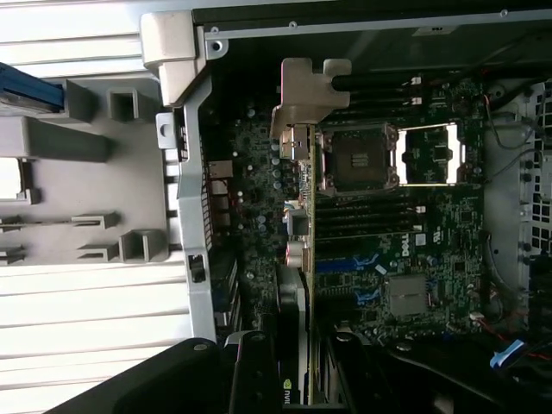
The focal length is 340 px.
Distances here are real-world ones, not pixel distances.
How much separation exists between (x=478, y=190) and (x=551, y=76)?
142 mm

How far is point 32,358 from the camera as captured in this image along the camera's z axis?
0.414 metres

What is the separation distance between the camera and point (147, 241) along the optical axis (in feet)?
1.168

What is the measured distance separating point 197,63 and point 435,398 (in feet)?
0.708

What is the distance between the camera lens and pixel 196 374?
9.2cm

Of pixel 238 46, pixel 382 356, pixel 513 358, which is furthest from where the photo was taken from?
pixel 513 358

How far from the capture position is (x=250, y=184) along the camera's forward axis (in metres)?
0.374

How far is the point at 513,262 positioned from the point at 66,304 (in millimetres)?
545

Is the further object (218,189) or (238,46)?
(218,189)

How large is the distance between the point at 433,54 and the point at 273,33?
0.185 meters

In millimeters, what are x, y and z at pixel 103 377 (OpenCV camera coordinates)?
(-213, 206, 417)

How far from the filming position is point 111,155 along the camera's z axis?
0.381 metres

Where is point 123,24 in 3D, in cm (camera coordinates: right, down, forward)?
(-16.6, -20.5, 36.9)

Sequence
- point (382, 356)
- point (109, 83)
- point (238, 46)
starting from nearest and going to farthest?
point (382, 356), point (238, 46), point (109, 83)

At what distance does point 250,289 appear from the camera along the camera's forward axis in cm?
39.1

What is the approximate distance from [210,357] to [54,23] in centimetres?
43.0

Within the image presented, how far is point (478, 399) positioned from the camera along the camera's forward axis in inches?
3.03

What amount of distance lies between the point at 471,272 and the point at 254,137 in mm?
295

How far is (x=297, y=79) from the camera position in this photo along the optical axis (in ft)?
0.413

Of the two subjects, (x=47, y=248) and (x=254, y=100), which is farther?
(x=47, y=248)

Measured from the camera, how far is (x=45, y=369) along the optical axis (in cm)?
41.6

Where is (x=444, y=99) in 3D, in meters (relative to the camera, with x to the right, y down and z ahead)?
(0.186, -0.123, 0.370)
